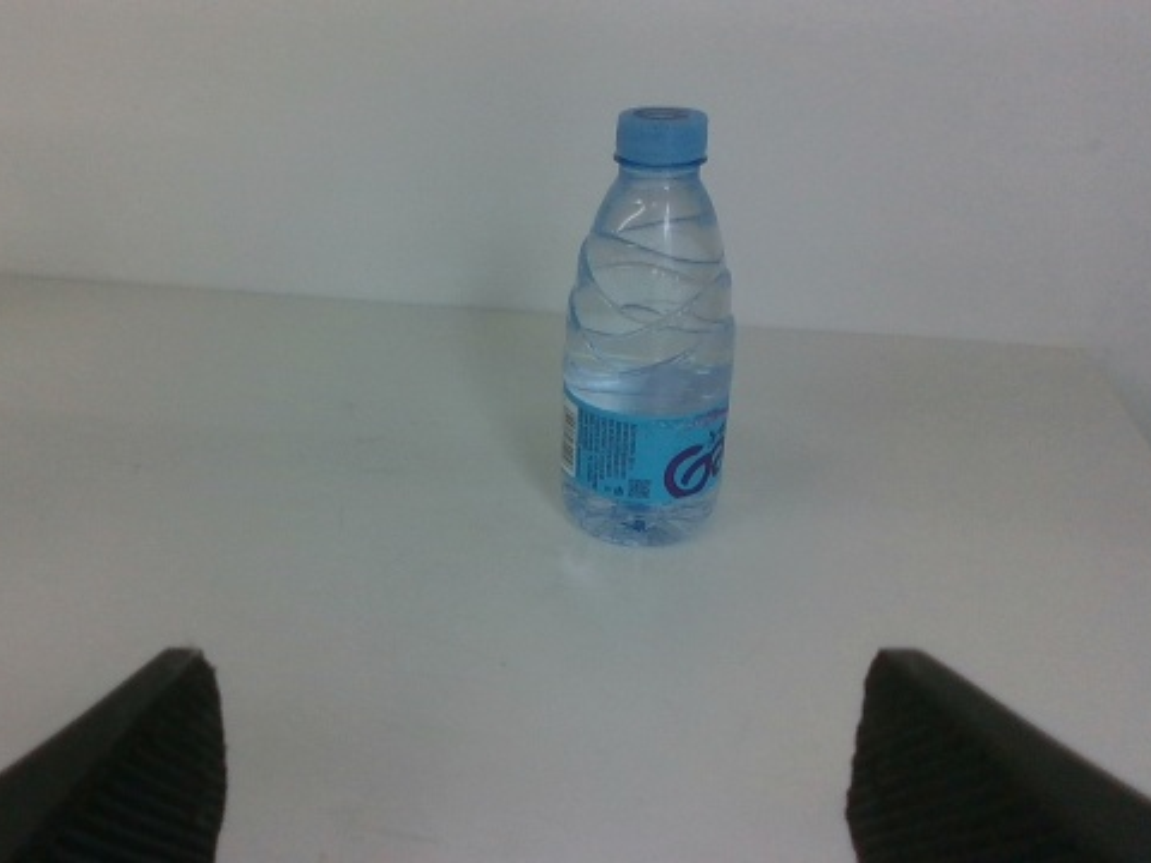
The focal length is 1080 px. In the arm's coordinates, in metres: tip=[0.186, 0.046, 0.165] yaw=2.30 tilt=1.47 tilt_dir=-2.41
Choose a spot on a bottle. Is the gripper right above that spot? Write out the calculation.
Bottle: at (648, 303)
Where the gripper would land: below the image
Gap right in the image ≈ 0.049 m
Gap up in the image ≈ 0.269 m
Image right, in the arm's axes = (cos(yaw), sin(yaw)) = (cos(2.30), sin(2.30)) = (-0.666, 0.746)
Image up, in the arm's axes = (-sin(yaw), cos(yaw)) = (-0.746, -0.666)
Move = gap right · image right + gap up · image up = 0.049 · (-0.666, 0.746) + 0.269 · (-0.746, -0.666) = (-0.233, -0.143) m
Target = tip + move = (0.186, 0.046) + (-0.233, -0.143) = (-0.047, -0.097) m
Length of the move = √((-0.233)² + (-0.143)²) = 0.273 m
Lined up (within 0.02 m)? 0.273 ≥ 0.02, so no
